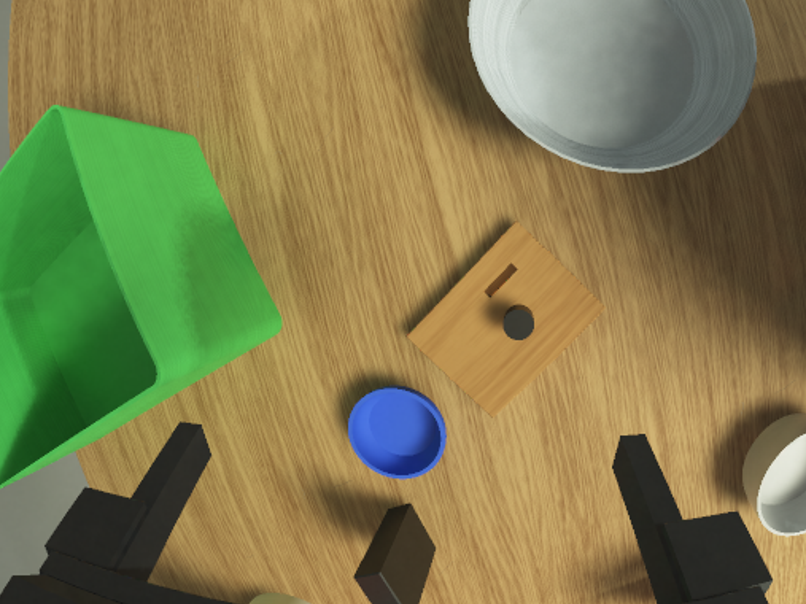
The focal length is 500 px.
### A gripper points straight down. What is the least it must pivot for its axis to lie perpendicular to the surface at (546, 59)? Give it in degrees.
0

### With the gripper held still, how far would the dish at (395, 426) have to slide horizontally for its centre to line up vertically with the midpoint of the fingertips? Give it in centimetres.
8.3

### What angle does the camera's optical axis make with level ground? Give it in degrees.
74

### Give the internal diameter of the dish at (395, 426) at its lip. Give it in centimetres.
5.3

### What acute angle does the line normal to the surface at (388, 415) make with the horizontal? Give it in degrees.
90

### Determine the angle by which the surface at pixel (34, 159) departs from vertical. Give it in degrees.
0

